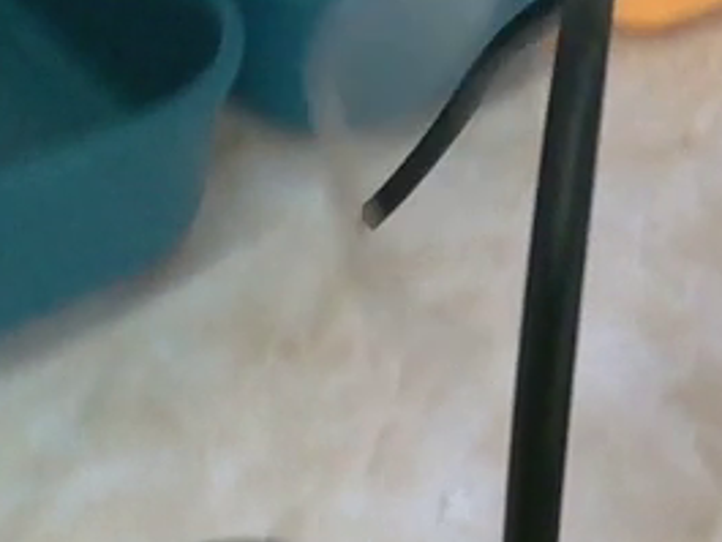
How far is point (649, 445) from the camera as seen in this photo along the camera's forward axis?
295 millimetres

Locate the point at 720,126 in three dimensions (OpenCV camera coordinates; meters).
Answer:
(0.141, -0.057, 0.409)

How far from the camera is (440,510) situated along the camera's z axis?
273 mm

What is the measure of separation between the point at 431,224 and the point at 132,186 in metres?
0.11

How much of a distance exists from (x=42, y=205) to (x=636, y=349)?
0.17 m

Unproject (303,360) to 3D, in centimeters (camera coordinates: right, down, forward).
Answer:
(-1.5, 2.5, 30.3)

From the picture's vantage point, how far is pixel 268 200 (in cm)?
34.8

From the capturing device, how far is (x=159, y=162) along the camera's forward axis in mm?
277

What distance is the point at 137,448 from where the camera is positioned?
27.8 cm

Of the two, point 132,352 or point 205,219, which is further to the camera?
point 205,219

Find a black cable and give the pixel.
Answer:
(543, 426)

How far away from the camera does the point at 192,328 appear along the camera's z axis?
12.09 inches

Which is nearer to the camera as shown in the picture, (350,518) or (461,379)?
(350,518)

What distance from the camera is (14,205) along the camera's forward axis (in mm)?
251

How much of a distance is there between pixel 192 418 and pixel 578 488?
0.340 feet

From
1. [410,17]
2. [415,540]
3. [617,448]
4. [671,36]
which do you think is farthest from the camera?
[671,36]

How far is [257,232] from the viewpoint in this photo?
33.7cm

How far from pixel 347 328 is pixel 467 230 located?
0.06 meters
